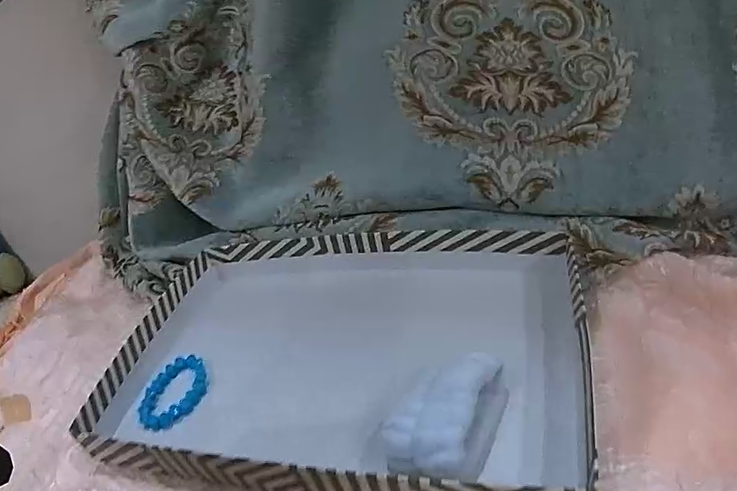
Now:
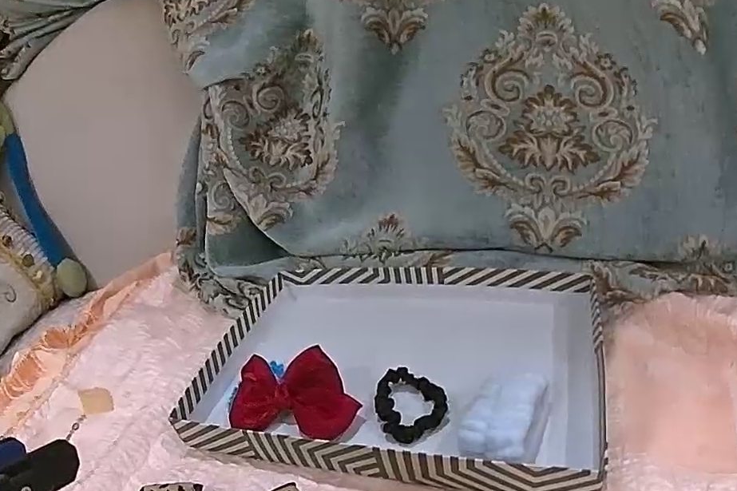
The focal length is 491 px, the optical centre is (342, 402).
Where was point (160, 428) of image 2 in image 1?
[69, 440]
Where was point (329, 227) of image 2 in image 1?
[260, 195]
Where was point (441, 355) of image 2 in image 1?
[387, 341]
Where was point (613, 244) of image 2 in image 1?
[592, 197]
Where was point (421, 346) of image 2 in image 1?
[363, 331]
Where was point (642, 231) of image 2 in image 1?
[625, 181]
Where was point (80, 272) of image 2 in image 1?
[18, 266]
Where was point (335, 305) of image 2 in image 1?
[266, 284]
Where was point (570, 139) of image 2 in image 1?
[535, 77]
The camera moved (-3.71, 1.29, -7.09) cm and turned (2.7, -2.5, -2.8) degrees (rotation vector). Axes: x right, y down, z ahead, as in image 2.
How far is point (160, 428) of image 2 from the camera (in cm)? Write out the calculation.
Match in image 1: (69, 440)
Lens distortion: too large to triangulate
Depth by eye ≈ 42.1 cm
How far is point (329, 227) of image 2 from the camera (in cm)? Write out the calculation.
Match in image 1: (260, 195)
Lens distortion: too large to triangulate
Depth by eye ≈ 54.0 cm
